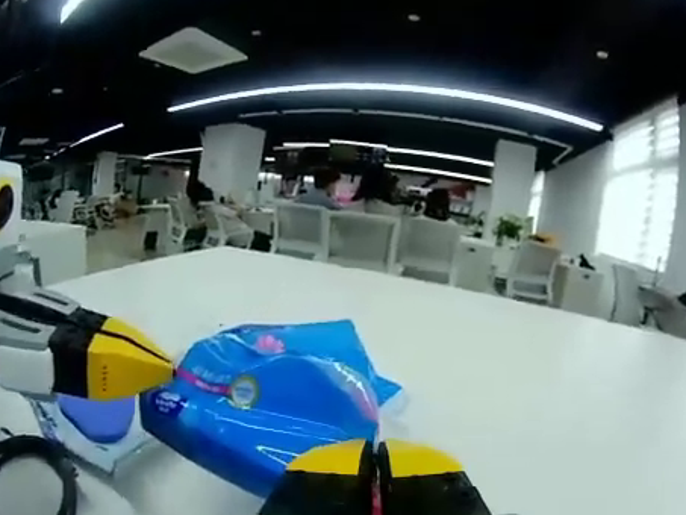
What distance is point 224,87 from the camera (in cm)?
413.4

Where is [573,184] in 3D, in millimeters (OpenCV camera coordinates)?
(3817, -1383, 4301)

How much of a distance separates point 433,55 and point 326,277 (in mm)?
3498

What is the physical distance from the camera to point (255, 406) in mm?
131

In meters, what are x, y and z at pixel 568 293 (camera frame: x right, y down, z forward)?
(2.217, 0.287, 2.581)

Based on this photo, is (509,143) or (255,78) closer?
(255,78)

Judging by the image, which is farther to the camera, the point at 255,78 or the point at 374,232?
the point at 255,78

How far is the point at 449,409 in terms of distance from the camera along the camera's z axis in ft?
1.05

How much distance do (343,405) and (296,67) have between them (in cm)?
447.0

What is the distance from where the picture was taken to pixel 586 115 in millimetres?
3209

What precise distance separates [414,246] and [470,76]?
2646mm

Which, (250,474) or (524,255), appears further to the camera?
(524,255)

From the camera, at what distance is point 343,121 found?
5.36m

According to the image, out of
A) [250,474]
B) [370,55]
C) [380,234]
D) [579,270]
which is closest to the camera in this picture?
[250,474]

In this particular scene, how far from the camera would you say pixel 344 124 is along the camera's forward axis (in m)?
5.40

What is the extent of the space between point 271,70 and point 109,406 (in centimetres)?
453.2

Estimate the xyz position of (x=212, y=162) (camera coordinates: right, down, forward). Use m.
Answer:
(-2.305, -1.723, 5.193)

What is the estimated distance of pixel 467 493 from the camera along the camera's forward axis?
0.06 m

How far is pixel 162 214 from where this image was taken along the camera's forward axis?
13.868ft

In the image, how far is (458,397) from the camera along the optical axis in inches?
13.60

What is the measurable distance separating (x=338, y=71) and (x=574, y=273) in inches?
145.31

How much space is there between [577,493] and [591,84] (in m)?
4.29

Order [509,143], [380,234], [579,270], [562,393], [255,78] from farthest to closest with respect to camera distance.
[509,143], [255,78], [579,270], [380,234], [562,393]
